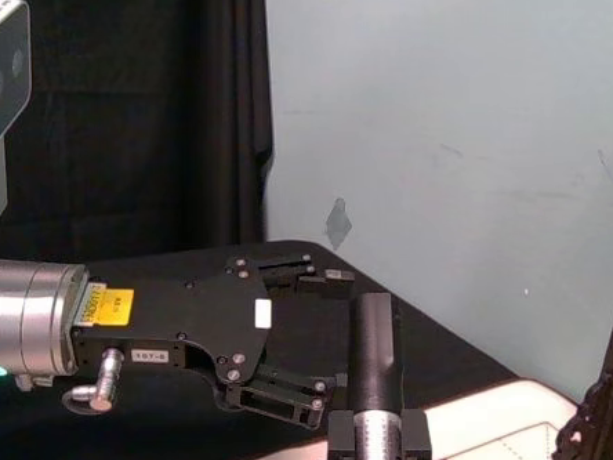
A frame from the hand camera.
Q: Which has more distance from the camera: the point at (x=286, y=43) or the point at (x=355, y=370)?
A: the point at (x=286, y=43)
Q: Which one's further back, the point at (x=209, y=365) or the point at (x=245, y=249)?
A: the point at (x=245, y=249)
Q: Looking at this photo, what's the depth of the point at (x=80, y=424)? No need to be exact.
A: 16 inches
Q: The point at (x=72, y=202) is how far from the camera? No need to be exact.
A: 33 inches
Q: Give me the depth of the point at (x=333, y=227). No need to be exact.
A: 31 inches
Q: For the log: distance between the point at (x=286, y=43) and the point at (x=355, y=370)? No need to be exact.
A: 30 inches
